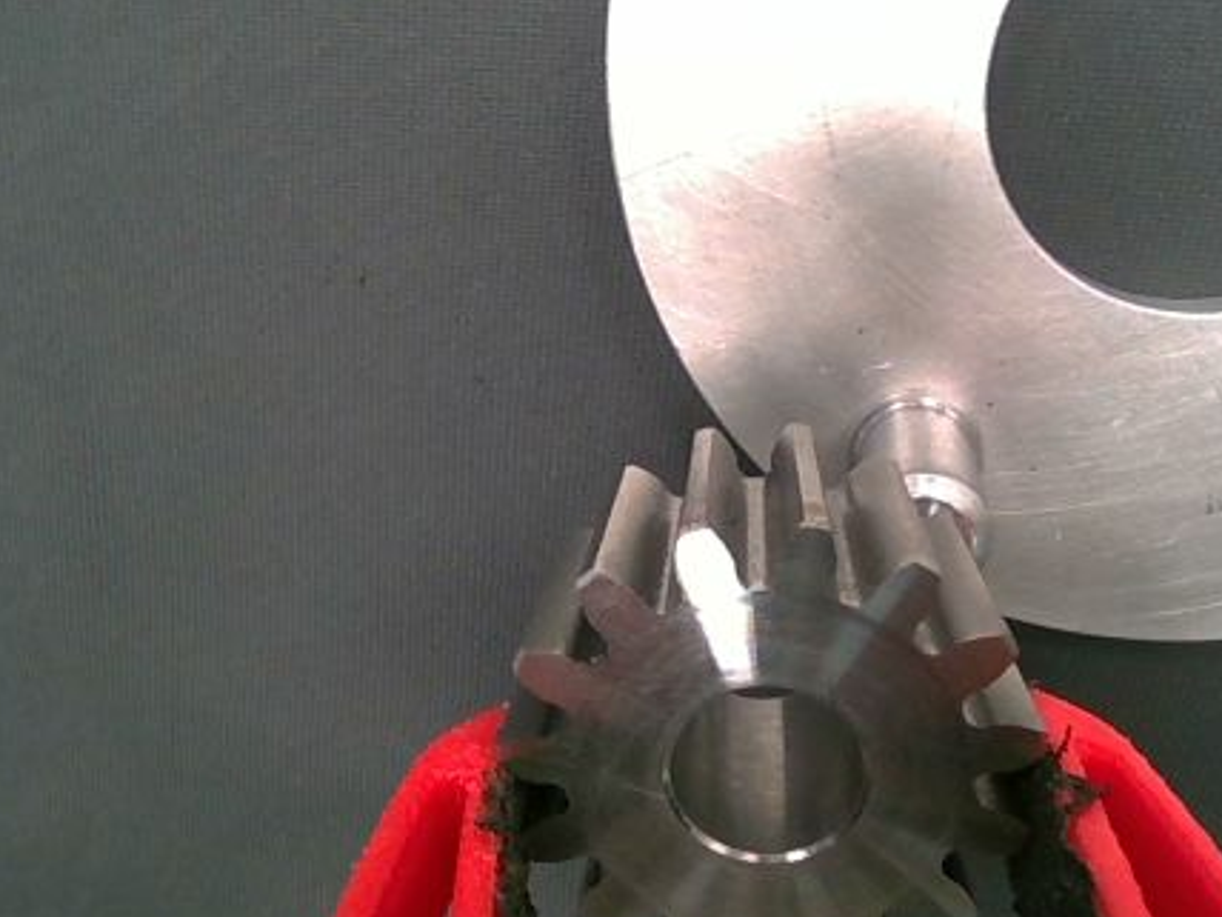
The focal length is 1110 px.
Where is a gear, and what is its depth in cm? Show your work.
Location: (775, 707)
Edges: (549, 597), (1021, 833)
Apparent size = √((1021 - 549)² + (833 - 597)²) = 528 px
True size ≈ 4.0 cm
Depth = focal length × true size / apparent size = 1110 × 4.0 / 528 = 8.4 cm
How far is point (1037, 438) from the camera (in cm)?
13.4
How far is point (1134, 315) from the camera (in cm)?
12.7
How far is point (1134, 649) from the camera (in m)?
0.147
